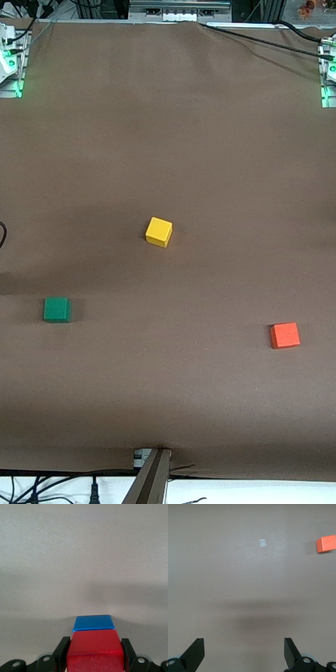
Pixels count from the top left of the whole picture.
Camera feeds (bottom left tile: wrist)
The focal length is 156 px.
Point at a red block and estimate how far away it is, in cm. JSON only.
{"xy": [94, 654], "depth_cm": 13.1}
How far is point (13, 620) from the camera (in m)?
0.221
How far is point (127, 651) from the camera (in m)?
0.129
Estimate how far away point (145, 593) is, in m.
0.228
